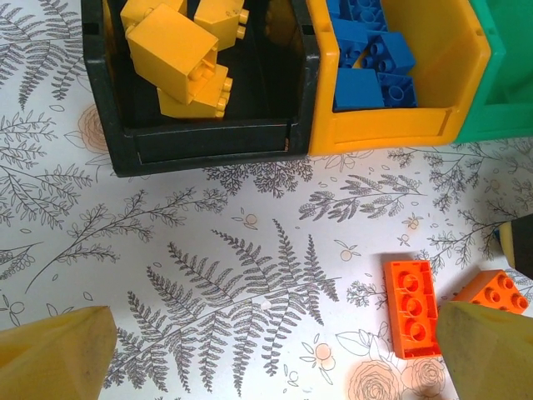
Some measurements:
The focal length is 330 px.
If the goal is to get the blue lego located at x=391, y=56 farther from the photo's vertical midline, should I tap its right or left side?
Left
If this photo were rotated 90 degrees clockwise, would the orange brick located at x=408, y=278 end up below or above the yellow-orange lego located at x=175, y=52?
Below
From the camera's perspective, is 'to the right of the orange brick located at x=408, y=278' a wrong description of where the yellow-orange lego located at x=175, y=52 is?
Yes
If I poke the blue lego located at x=391, y=56 on its left side, will it slide toward the centre of the photo?
No
With y growing downward, would a filter keeping objects whose y is smaller than the y of the orange brick located at x=408, y=278 keep the blue lego located at x=391, y=56?
Yes
